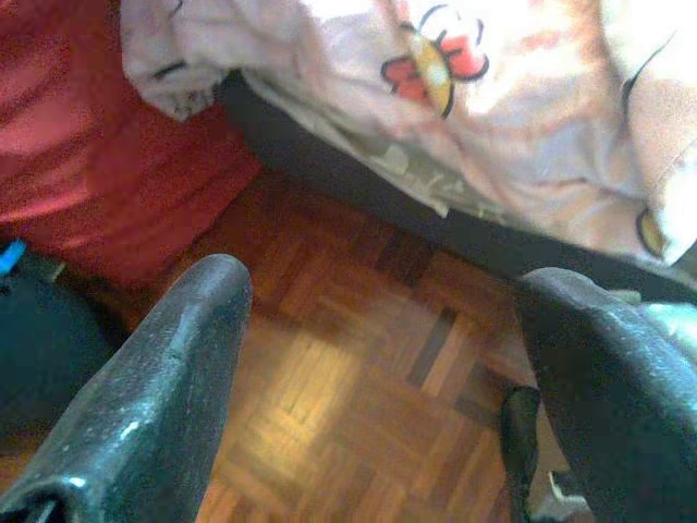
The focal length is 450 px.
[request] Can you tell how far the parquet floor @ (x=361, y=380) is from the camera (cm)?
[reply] 65.3 cm
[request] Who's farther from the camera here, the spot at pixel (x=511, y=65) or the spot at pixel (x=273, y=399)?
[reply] The spot at pixel (x=273, y=399)
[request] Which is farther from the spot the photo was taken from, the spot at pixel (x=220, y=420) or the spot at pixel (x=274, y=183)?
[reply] The spot at pixel (x=274, y=183)
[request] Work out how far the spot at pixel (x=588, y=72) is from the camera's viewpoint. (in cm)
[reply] 24.4 cm
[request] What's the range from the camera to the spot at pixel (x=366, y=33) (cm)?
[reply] 31.4 cm
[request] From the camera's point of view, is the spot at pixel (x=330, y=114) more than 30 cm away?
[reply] Yes
